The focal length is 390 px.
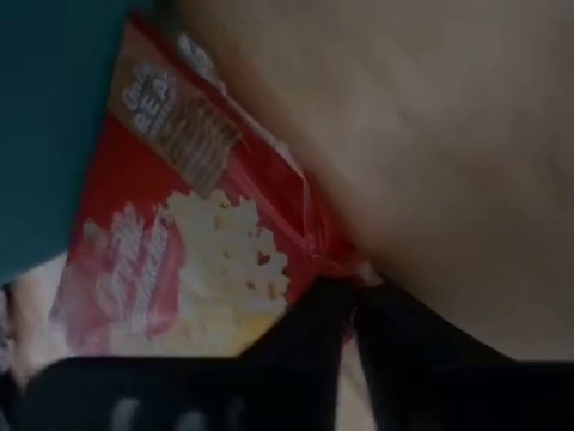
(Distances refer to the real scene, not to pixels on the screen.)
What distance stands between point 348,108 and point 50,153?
10.1 cm

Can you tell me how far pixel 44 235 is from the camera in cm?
15.9

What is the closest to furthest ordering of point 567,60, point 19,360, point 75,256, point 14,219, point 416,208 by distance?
1. point 567,60
2. point 416,208
3. point 14,219
4. point 75,256
5. point 19,360

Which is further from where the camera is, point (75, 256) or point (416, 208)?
point (75, 256)

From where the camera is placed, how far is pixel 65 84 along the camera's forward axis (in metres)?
0.12

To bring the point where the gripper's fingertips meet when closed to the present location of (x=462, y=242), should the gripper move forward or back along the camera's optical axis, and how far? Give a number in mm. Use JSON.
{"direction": "back", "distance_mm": 24}

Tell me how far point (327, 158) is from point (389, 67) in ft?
0.09

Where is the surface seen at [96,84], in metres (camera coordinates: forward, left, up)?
(0.128, 0.060, 0.042)

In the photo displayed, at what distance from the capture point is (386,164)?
3.54 inches

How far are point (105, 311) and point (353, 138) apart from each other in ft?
0.44

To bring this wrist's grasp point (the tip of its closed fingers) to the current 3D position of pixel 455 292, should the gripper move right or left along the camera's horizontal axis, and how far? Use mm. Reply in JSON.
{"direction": "right", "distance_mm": 21}

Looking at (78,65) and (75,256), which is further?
(75,256)

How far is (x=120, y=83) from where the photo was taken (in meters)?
0.13

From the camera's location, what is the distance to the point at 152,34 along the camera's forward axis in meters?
0.12

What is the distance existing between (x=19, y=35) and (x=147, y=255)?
7.5 cm

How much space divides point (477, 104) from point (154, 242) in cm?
11.1

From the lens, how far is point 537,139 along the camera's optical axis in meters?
0.07

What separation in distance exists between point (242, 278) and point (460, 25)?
0.291 feet

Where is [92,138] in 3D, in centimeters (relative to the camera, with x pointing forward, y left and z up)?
(14.1, 6.8, 2.7)

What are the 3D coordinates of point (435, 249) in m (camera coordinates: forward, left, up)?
(0.088, -0.035, -0.008)

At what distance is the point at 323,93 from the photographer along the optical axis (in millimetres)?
95

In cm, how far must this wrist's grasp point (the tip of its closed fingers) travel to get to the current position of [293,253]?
2.0

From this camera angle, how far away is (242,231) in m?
0.12

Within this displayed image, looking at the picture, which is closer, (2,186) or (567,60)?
(567,60)

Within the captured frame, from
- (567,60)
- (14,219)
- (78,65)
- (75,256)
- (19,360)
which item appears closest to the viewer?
(567,60)

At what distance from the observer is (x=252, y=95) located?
0.11 m

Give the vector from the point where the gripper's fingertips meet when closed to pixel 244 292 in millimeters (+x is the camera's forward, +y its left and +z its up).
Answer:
(15, 32, -4)
